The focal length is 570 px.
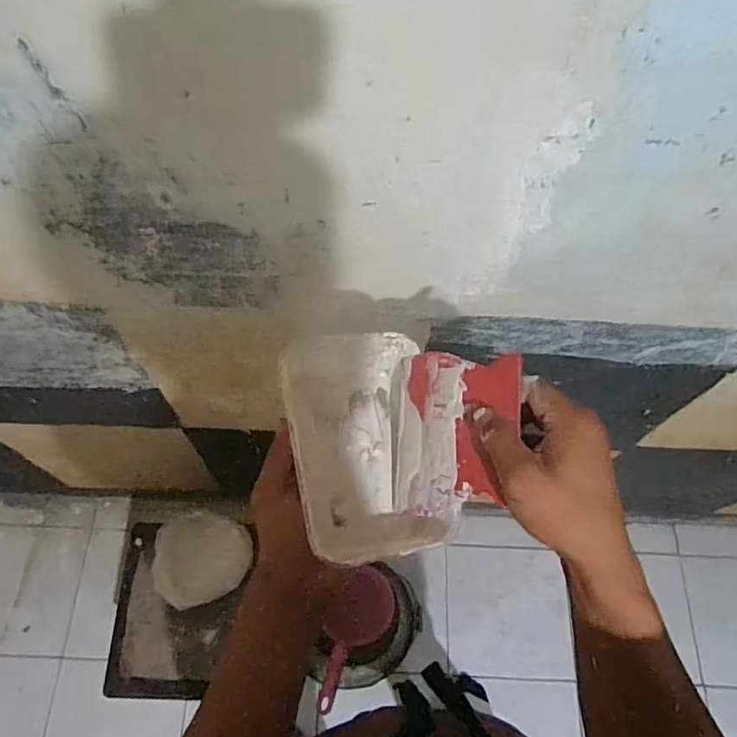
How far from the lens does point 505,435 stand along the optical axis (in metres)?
0.375

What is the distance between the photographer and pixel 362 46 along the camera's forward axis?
382 mm

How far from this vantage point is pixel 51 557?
1308 millimetres

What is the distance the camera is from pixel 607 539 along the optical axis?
345 mm

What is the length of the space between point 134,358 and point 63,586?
0.853 m

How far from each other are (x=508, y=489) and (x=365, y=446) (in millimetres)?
141

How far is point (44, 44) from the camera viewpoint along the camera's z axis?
1.248ft

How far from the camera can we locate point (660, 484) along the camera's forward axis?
1.413 meters

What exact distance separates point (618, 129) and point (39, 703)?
4.895ft

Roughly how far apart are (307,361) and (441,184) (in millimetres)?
183

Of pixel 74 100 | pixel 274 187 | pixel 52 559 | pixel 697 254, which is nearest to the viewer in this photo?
pixel 74 100

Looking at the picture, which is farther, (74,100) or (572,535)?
(74,100)

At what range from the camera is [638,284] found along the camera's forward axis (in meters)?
0.592

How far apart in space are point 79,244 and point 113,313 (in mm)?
126

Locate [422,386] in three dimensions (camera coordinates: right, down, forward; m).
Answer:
(0.042, 0.015, 0.449)

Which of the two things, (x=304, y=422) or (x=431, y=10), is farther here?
(x=304, y=422)

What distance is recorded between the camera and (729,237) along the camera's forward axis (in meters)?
0.521

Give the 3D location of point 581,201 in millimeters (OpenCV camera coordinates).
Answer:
(179, -139, 491)

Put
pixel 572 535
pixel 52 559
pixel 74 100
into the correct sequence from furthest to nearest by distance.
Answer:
pixel 52 559
pixel 74 100
pixel 572 535

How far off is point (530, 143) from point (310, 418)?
271 millimetres

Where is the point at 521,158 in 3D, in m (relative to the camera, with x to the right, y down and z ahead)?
(0.119, -0.162, 0.457)

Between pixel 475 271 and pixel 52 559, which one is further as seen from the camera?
pixel 52 559

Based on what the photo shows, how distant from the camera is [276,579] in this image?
1.481 feet
